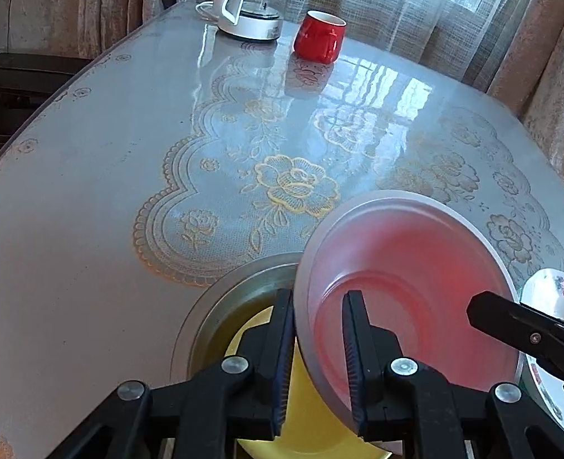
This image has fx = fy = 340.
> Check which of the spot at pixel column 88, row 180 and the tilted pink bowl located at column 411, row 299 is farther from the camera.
the spot at pixel column 88, row 180
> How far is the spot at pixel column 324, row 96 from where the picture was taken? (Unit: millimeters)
510 mm
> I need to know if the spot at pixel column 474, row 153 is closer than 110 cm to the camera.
yes
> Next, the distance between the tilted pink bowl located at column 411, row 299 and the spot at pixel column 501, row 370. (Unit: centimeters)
6.2 cm
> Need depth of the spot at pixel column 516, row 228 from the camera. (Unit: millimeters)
411 mm
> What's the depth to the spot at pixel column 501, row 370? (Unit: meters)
0.126 m
